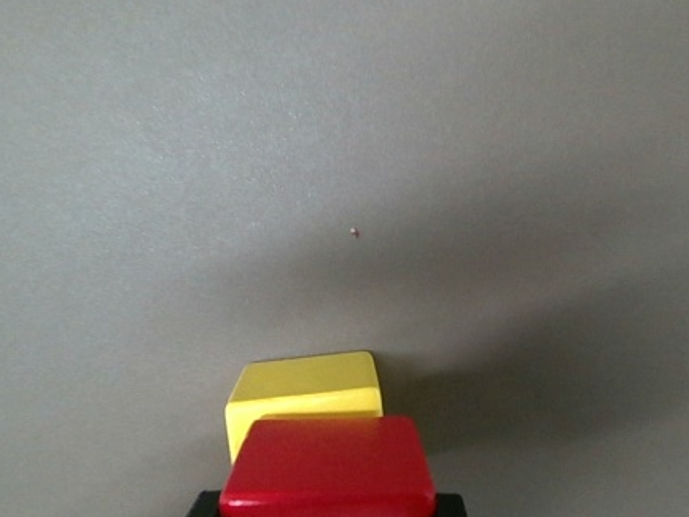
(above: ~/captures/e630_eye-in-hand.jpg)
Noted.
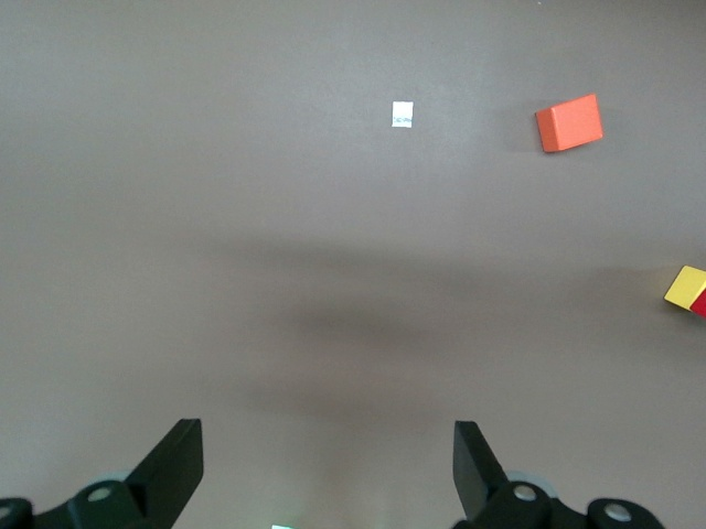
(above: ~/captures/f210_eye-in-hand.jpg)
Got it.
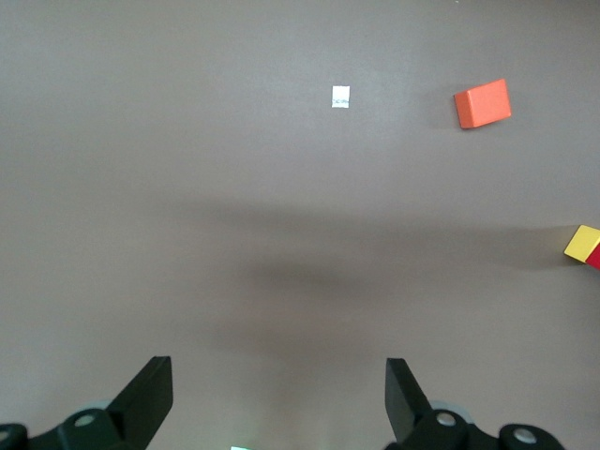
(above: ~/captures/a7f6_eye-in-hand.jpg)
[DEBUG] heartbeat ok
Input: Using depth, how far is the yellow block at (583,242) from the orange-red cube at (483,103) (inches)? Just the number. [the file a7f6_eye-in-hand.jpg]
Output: 10.3
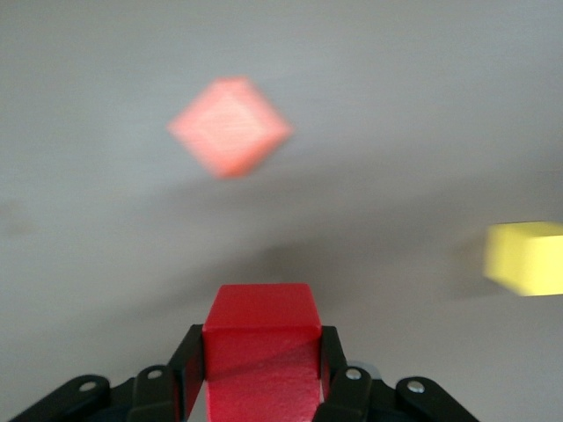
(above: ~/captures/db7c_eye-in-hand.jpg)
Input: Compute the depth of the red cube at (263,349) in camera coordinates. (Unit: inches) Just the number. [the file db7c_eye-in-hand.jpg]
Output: 5.6
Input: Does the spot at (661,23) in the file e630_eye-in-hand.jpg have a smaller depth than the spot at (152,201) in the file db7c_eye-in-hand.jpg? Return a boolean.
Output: True
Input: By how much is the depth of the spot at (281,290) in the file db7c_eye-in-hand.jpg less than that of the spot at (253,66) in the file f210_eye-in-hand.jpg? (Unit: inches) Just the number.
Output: 13.5
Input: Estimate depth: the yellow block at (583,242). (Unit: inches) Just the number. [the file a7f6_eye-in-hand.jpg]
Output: 20.8
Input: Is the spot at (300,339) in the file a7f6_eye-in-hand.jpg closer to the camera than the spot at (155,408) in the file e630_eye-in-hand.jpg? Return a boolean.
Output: False
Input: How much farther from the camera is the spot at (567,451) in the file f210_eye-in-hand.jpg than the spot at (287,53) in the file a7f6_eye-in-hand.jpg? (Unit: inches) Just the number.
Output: 4.0
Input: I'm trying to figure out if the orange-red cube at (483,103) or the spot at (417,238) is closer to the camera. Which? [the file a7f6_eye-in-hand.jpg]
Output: orange-red cube at (483,103)
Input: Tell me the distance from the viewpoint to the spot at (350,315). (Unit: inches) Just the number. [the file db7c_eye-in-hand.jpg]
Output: 12.3
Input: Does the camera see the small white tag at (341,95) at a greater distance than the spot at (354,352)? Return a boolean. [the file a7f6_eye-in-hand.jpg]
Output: False
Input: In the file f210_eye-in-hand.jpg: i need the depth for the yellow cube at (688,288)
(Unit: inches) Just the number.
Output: 20.8
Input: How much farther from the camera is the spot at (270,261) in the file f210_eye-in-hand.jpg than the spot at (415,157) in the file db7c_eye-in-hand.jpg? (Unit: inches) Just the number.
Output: 11.2
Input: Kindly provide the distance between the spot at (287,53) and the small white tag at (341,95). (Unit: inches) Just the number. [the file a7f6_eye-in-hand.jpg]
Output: 3.8
